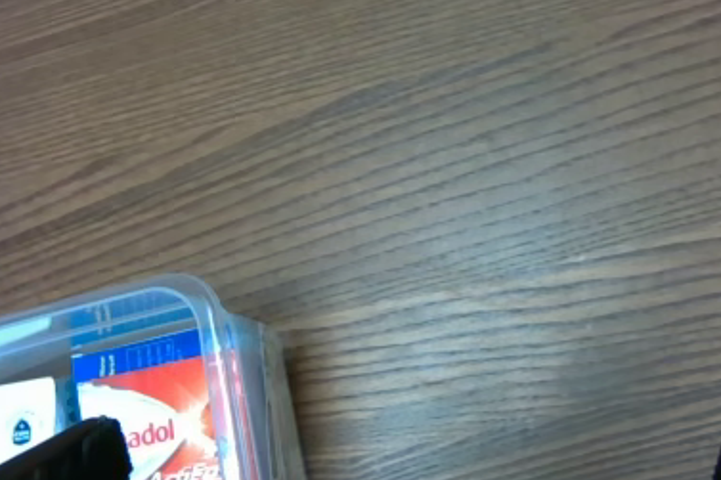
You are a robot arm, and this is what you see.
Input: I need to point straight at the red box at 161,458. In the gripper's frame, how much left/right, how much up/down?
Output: Left by 0.104 meters, down by 0.121 meters.
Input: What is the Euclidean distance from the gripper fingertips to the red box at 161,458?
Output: 0.199 meters.
